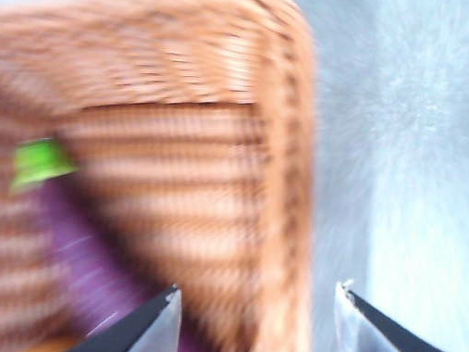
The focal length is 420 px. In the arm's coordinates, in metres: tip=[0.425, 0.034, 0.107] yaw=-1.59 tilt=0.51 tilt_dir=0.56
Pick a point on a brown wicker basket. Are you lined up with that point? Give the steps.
Brown wicker basket: pixel (177, 96)
Spot straight below the gripper: (286, 286)
Offset right in the image ≈ -0.068 m
Offset up in the image ≈ 0.091 m
Image right, in the arm's axes = (cos(yaw), sin(yaw)) = (cos(-1.59), sin(-1.59)) = (-0.019, -1.000)
Image up, in the arm's axes = (-sin(yaw), cos(yaw)) = (1.000, -0.019)
Move = offset right × image right + offset up × image up = -0.068 × (-0.019, -1.000) + 0.091 × (1.000, -0.019) = (0.092, 0.066) m
Target = tip + move = (0.425, 0.034) + (0.092, 0.066) = (0.517, 0.100) m
Distance to move = √(0.092² + 0.066²) = 0.113 m
Lined up (within 0.02 m)? 0.113 ≥ 0.02, so no
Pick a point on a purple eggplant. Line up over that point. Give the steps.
Purple eggplant: pixel (103, 291)
Spot straight below the gripper: (286, 286)
Offset right in the image ≈ -0.090 m
Offset up in the image ≈ -0.008 m
Image right, in the arm's axes = (cos(yaw), sin(yaw)) = (cos(-1.59), sin(-1.59)) = (-0.019, -1.000)
Image up, in the arm's axes = (-sin(yaw), cos(yaw)) = (1.000, -0.019)
Move = offset right × image right + offset up × image up = -0.090 × (-0.019, -1.000) + (-0.008) × (1.000, -0.019) = (-0.006, 0.090) m
Target = tip + move = (0.425, 0.034) + (-0.006, 0.090) = (0.419, 0.124) m
Distance to move = √((-0.006)² + 0.090²) = 0.090 m
Lined up before moving (within 0.02 m)? 0.090 ≥ 0.02, so no
